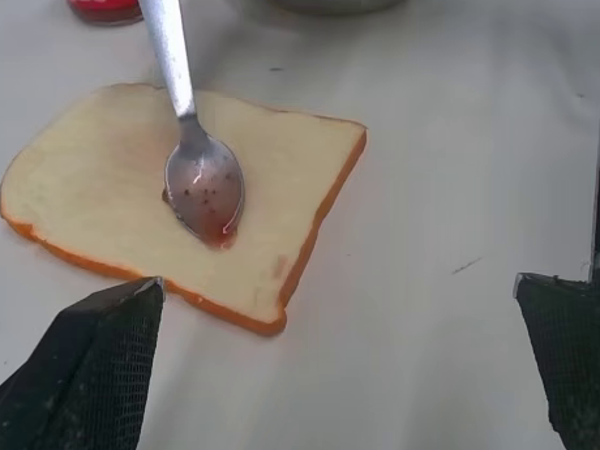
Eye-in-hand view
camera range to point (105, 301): 3.2 in
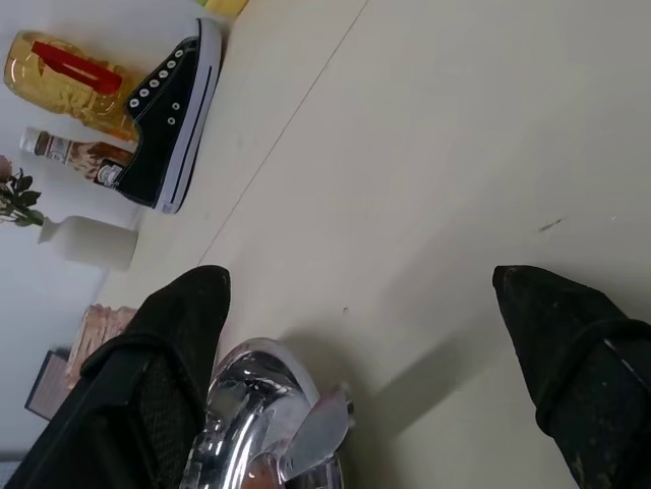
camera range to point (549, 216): 4.2 in
